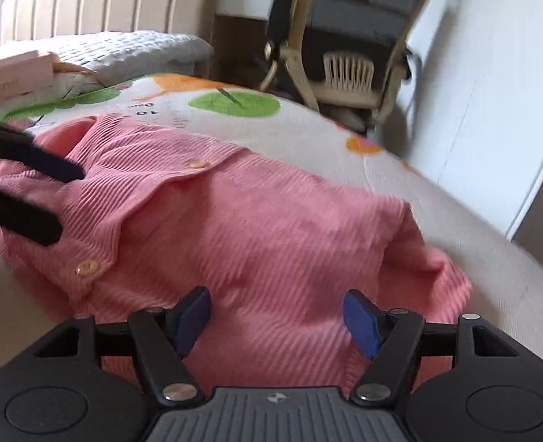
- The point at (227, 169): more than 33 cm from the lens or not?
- No
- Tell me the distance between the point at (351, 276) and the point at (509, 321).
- Best guess: 13.1 cm.
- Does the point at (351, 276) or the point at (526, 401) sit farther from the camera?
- The farther one is the point at (351, 276).
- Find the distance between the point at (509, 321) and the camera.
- 17.7 cm or so.
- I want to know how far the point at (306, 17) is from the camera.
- I'd say 85.9 cm.
